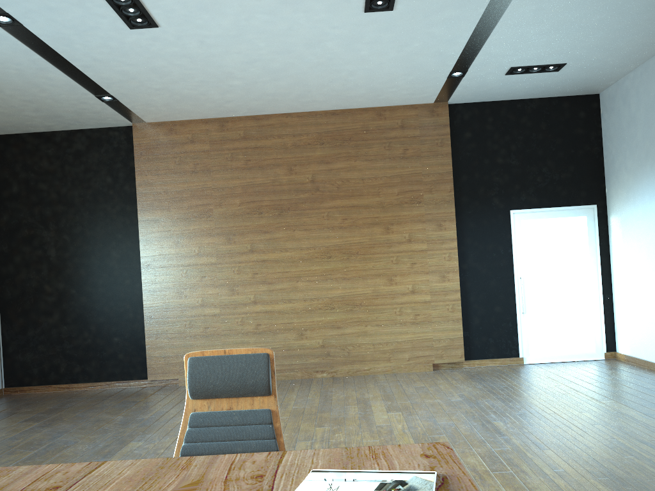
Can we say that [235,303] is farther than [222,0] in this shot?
Yes

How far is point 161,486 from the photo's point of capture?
5.75 feet

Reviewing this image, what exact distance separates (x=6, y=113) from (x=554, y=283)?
7.61m

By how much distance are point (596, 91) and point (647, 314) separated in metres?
3.13

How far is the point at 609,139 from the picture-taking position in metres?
7.73

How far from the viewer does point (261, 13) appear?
4907 mm

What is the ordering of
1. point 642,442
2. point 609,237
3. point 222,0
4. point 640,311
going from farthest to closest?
point 609,237 → point 640,311 → point 222,0 → point 642,442

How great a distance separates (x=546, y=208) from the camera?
7.91m

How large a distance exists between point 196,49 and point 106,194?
3.28 meters

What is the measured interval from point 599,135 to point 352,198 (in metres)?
3.57

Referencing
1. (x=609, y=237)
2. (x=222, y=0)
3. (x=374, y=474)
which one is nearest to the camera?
(x=374, y=474)

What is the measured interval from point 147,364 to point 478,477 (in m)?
5.44

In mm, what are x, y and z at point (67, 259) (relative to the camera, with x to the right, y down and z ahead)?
(-3701, -177, 8065)

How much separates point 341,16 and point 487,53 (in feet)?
6.39

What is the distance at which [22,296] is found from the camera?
8078mm

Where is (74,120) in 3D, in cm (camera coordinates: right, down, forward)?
(-341, -204, 764)

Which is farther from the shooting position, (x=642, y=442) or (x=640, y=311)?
(x=640, y=311)

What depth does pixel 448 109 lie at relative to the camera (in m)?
7.87

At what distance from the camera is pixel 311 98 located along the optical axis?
7.35 metres

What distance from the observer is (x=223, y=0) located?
182 inches

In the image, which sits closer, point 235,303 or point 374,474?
point 374,474

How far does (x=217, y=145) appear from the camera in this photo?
7.93m

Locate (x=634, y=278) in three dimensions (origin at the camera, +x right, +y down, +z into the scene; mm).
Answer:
(3956, 87, 7293)
